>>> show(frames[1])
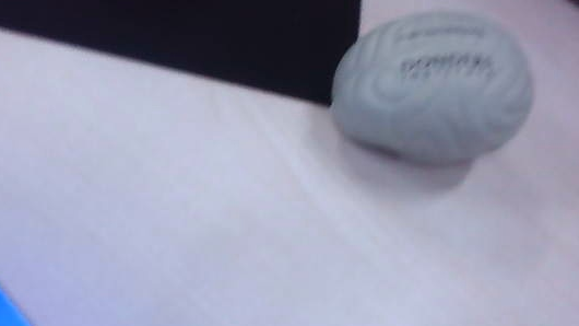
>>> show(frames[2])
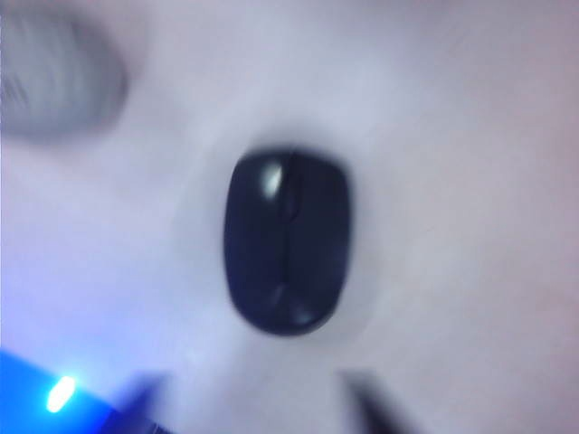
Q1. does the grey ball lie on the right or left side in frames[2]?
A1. left

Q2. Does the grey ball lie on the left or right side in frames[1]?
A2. right

